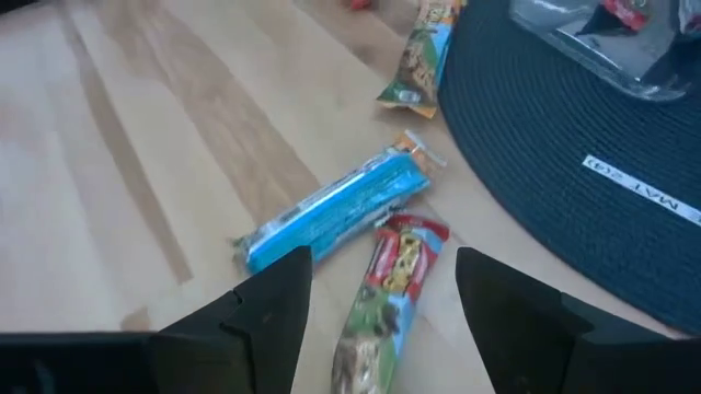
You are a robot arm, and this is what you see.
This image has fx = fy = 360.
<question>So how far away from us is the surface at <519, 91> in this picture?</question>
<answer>about 0.25 m</answer>
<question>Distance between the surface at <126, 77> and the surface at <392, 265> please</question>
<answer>about 0.27 m</answer>
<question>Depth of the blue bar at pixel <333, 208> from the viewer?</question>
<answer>about 0.20 m</answer>
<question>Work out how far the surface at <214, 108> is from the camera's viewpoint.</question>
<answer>about 0.27 m</answer>
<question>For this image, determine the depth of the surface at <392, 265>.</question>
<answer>about 0.18 m</answer>
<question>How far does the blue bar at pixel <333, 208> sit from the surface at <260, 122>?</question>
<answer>about 0.10 m</answer>
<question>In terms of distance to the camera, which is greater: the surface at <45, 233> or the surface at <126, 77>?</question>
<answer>the surface at <126, 77></answer>
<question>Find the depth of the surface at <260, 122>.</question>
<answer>about 0.26 m</answer>
